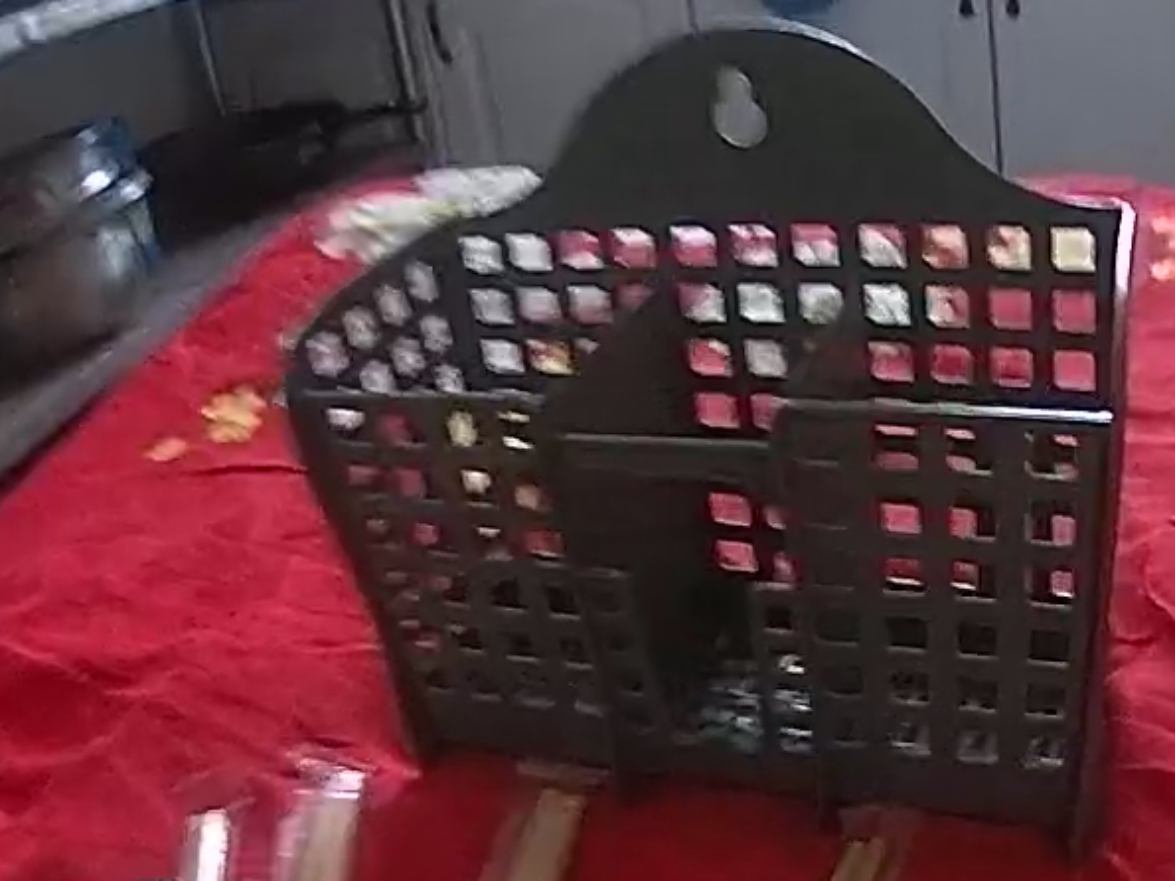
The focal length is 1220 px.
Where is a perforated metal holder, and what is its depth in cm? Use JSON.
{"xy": [719, 455], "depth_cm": 23.0}
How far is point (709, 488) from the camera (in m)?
0.251
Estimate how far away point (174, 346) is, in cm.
56.5
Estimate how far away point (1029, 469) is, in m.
0.210
